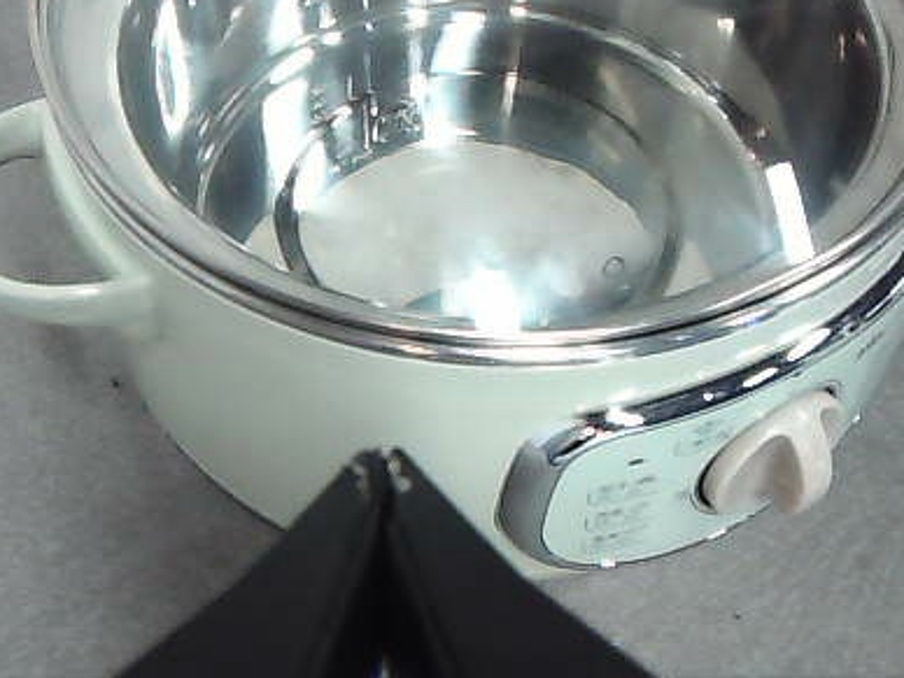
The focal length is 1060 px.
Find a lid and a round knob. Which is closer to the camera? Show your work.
Lid: at (406, 143), depth ≈ 36.0 cm
Round knob: at (774, 462), depth ≈ 25.3 cm
Depths: 25.3 < 36.0
Closer to the camera: round knob
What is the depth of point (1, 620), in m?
0.324
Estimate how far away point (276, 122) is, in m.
0.341
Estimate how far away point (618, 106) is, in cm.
34.3
